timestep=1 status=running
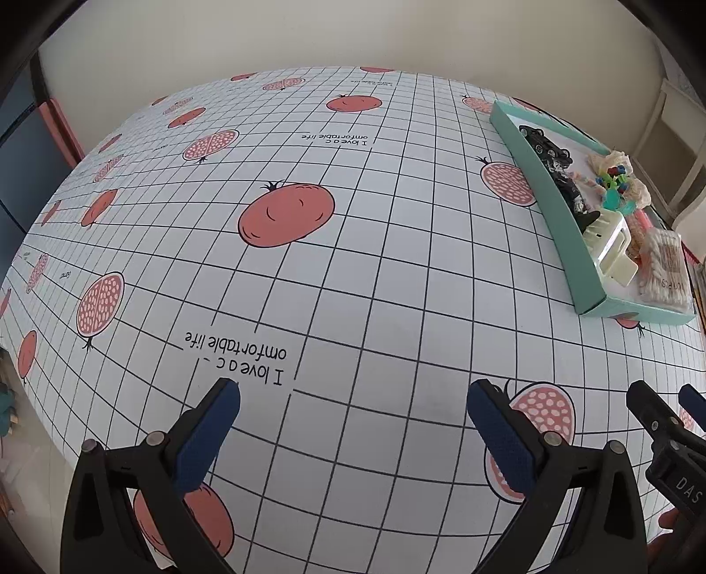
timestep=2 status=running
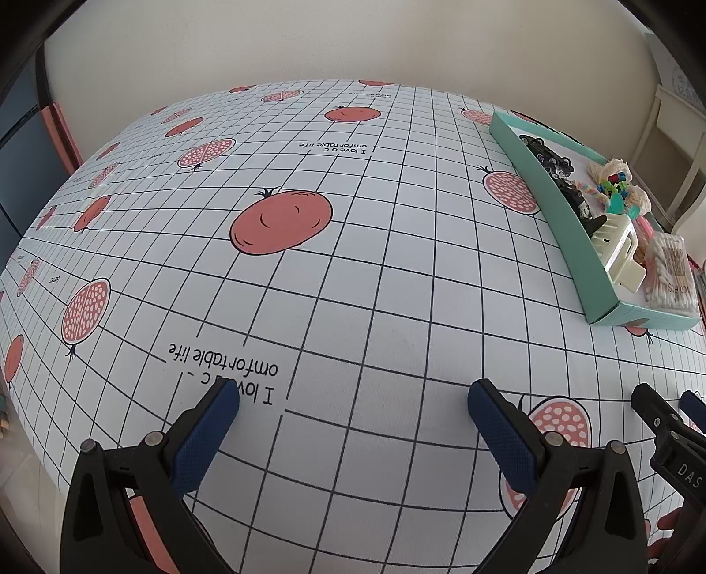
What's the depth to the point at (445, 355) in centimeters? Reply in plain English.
Measured from the camera, the point at (445, 355) is 12.2cm away.
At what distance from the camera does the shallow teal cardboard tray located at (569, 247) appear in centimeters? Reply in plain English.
The shallow teal cardboard tray located at (569, 247) appears at a camera distance of 14.8cm.
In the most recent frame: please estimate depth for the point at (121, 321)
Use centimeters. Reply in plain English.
Seen from the camera, the point at (121, 321) lies at a depth of 13.1cm.
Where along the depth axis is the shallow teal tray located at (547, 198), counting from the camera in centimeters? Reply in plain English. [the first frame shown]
Measured from the camera, the shallow teal tray located at (547, 198) is 16.9cm away.
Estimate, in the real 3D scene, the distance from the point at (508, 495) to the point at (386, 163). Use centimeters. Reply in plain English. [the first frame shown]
The Euclidean distance from the point at (508, 495) to the point at (386, 163) measures 25.0cm.
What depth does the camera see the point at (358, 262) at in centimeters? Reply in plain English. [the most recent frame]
Relative to the camera, the point at (358, 262) sits at a depth of 15.1cm.
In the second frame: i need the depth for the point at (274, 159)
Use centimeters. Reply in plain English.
The point at (274, 159) appears at a camera distance of 21.8cm.
